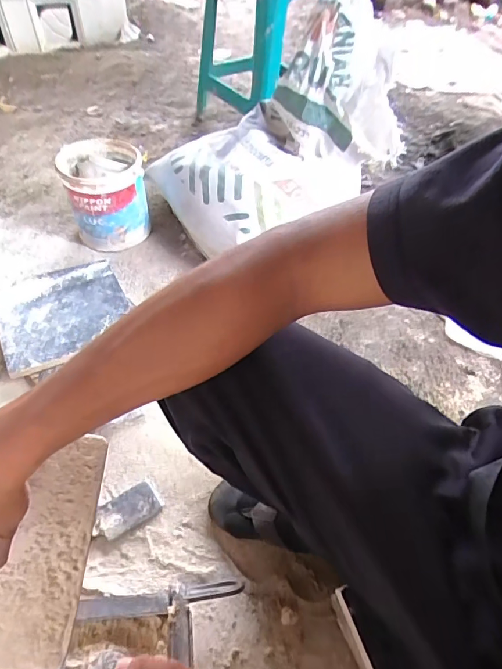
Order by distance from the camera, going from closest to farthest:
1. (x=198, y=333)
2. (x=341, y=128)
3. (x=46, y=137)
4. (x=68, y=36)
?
(x=198, y=333) < (x=341, y=128) < (x=46, y=137) < (x=68, y=36)

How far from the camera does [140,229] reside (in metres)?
0.985

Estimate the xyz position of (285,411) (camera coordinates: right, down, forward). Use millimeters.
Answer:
(28, 62, 346)

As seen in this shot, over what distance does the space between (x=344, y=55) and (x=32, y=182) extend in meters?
0.811

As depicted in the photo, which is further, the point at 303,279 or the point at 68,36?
the point at 68,36

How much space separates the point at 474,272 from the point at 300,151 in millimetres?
812

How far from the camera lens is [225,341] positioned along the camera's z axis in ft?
0.974

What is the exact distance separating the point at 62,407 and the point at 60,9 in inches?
64.54

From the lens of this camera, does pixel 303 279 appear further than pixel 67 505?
No

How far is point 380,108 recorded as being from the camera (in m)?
1.058

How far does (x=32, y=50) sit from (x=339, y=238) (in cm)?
178.9

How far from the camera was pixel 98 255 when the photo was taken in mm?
982

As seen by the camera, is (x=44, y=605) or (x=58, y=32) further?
(x=58, y=32)

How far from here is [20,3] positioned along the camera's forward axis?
1.376 meters

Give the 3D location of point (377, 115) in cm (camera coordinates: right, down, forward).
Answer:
(31.3, -53.9, 105.3)

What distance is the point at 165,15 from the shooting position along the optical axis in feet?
5.661

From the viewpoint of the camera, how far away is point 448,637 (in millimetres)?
285

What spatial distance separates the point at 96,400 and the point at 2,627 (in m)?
0.255

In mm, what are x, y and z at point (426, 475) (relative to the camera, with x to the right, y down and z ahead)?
(144, 116, 352)

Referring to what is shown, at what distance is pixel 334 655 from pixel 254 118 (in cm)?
100.2

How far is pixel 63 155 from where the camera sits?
914 mm

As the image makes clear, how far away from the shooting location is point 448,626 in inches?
11.38

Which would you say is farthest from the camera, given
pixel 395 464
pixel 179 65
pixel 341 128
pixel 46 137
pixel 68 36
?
pixel 179 65
